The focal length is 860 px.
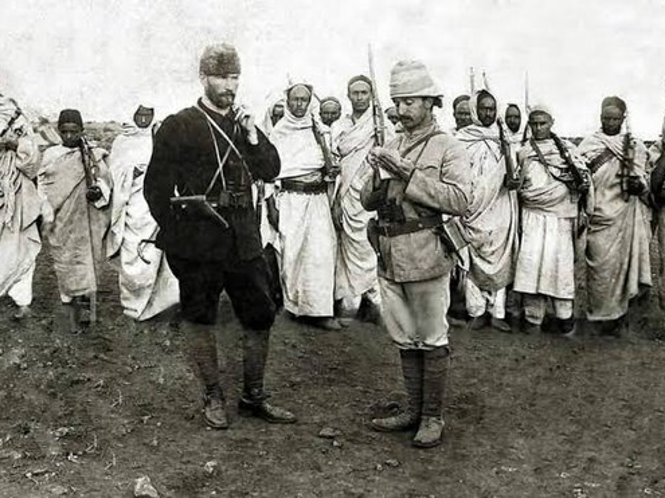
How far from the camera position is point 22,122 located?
6.83 meters

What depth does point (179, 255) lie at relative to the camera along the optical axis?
489 cm

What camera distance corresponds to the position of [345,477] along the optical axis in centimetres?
447

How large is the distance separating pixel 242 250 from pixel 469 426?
1763 mm

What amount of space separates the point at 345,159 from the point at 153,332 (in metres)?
2.27

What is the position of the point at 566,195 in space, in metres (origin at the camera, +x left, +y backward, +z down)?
(-1.99, -7.39, -0.46)

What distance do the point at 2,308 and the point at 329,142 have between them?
311 cm

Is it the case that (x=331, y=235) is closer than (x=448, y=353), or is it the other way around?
(x=448, y=353)

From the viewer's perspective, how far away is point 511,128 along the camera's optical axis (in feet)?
25.9

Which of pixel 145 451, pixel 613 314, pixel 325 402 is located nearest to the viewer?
pixel 145 451

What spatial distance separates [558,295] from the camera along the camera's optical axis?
737cm

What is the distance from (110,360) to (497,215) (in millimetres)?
3542

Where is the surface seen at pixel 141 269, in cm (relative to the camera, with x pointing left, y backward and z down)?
(160, -718, 17)

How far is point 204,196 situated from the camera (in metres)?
4.82

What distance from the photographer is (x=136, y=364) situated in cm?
616

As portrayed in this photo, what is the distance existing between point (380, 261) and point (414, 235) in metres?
0.29

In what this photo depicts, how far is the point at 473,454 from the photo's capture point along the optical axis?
15.8 ft

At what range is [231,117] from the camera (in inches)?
195

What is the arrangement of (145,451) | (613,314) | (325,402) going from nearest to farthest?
(145,451)
(325,402)
(613,314)

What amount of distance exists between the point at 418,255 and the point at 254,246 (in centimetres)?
95

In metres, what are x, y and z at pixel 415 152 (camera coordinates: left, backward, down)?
(-0.47, -4.89, -0.55)

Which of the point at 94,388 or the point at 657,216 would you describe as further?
the point at 657,216
